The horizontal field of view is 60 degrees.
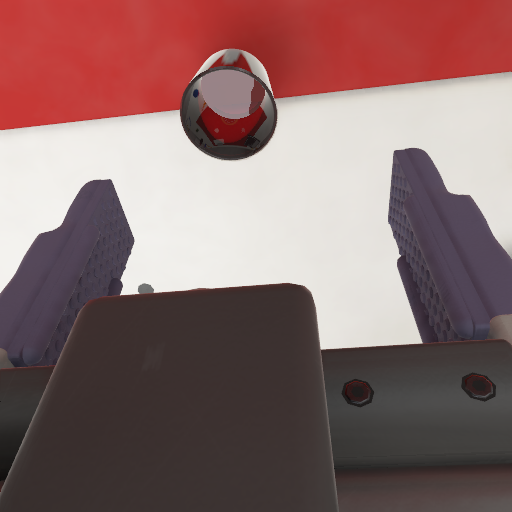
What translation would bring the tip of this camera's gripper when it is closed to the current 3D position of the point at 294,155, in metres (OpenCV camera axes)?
(0.030, -0.055, 0.173)

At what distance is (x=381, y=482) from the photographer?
0.187 feet

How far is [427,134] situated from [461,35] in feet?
0.222

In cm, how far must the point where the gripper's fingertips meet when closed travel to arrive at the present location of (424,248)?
6.7

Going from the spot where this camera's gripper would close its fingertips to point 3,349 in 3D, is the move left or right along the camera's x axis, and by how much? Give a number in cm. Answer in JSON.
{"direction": "left", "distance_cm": 5.4}

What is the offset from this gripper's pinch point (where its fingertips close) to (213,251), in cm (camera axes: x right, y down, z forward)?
(-3.7, 1.6, 23.5)

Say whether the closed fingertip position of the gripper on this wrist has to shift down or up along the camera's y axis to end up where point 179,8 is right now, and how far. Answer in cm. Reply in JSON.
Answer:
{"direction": "up", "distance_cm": 12.6}

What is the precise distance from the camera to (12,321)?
0.102m

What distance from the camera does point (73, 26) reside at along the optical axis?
0.269m

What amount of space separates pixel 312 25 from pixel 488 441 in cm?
26.3

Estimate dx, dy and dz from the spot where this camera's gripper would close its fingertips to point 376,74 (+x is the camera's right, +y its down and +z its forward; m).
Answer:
(0.078, -0.096, 0.127)

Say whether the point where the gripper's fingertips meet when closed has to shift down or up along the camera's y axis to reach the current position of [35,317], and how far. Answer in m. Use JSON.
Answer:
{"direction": "down", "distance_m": 0.035}

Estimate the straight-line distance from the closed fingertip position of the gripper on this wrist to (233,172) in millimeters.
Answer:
189

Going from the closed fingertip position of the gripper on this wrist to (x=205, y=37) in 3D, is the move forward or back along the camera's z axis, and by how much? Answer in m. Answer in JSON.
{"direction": "forward", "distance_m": 0.114}

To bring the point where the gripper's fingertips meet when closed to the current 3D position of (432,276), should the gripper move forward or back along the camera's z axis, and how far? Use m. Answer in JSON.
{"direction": "back", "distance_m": 0.054}

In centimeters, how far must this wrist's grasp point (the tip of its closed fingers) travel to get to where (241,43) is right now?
16.1

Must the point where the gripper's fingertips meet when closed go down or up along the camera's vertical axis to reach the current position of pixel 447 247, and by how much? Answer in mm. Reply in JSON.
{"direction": "down", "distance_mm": 18}

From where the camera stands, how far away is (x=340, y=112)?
1.009ft

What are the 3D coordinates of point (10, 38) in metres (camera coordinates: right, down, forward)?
(-0.153, -0.135, 0.274)
